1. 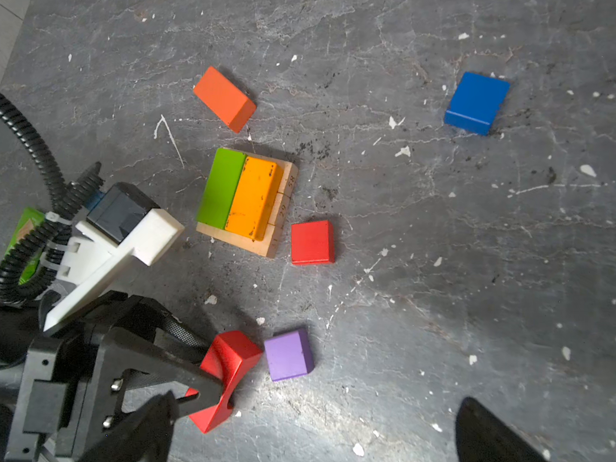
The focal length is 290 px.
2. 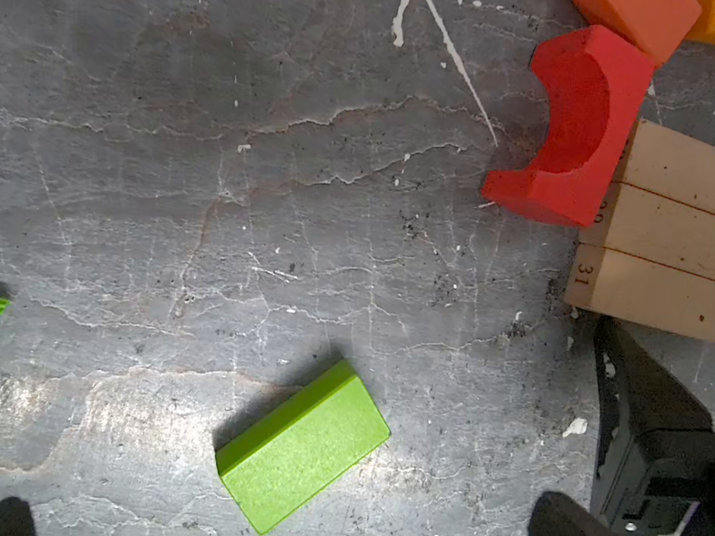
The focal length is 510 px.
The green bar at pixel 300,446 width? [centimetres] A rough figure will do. 3cm
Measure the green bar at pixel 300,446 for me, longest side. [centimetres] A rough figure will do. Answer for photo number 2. 6cm
